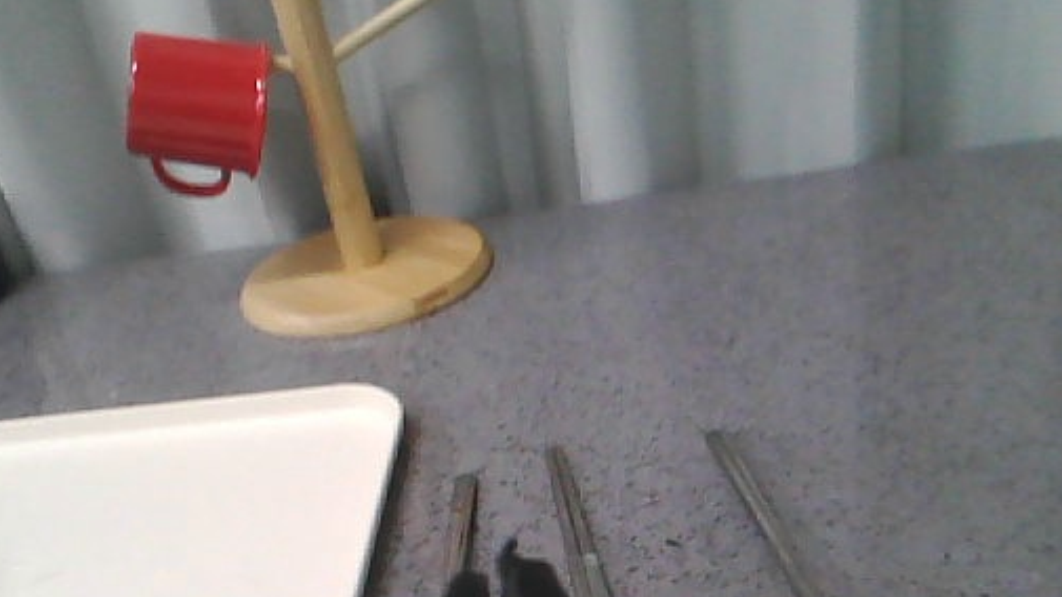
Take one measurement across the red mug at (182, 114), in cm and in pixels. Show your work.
True size ≈ 6.7 cm
Opposite edges: (128, 110), (266, 121)
Size in pixels = sqrt((266 - 128)^2 + (121 - 110)^2) = 138 px
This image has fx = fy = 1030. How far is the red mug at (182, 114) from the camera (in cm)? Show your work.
Depth = focal length * true size / size in pixels = 1030 * 6.7 / 138 = 50.0 cm
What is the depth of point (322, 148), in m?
0.571
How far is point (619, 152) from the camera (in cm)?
65.8
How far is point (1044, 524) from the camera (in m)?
0.350
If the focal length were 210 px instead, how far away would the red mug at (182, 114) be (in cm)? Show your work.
Depth = focal length * true size / size in pixels = 210 * 6.7 / 138 = 10.2 cm
